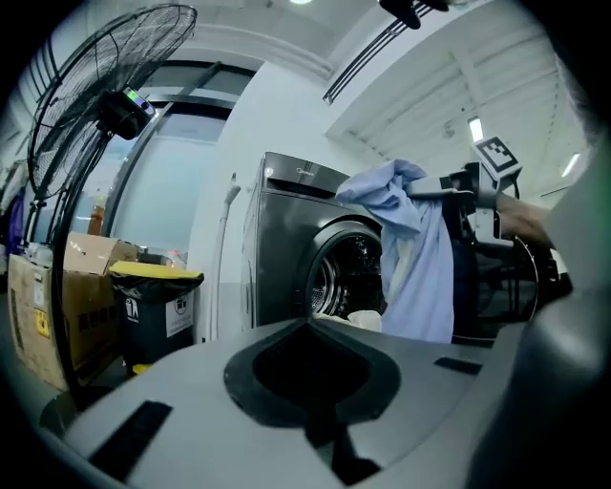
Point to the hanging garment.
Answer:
(410, 259)

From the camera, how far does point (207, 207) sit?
0.88 meters

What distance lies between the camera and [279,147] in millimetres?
1278

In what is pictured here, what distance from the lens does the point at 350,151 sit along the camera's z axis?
1.92 meters

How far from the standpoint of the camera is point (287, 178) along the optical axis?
32.5cm

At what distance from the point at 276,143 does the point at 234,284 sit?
1367 millimetres

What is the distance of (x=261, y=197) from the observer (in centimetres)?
28.8

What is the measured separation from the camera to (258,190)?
0.30m

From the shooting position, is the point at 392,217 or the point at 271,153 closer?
the point at 392,217

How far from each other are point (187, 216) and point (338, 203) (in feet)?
4.53

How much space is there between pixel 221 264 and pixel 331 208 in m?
0.69

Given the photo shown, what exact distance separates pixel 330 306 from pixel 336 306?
38 millimetres

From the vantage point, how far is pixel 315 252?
0.33 metres

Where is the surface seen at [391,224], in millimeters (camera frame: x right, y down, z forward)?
(124, -30, 184)

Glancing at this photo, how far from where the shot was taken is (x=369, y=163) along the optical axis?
209.8 centimetres

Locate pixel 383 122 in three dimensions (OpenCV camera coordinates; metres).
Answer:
(1.192, -1.858, 1.604)

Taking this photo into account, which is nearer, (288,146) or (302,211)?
(302,211)

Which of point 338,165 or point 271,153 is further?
point 338,165
